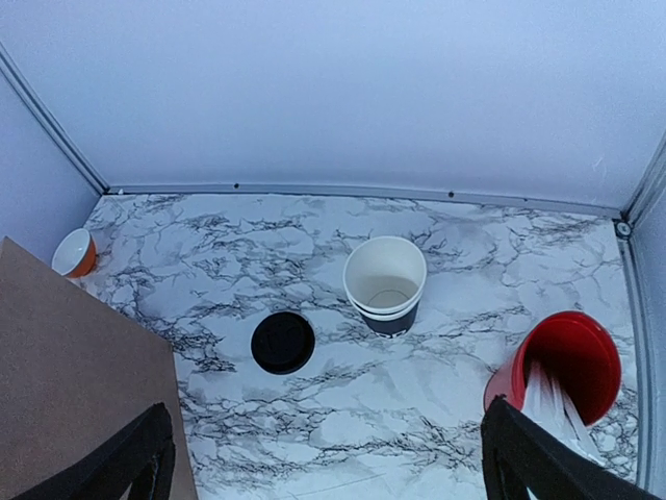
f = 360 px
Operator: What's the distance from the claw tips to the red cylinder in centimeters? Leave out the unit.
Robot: 33.1
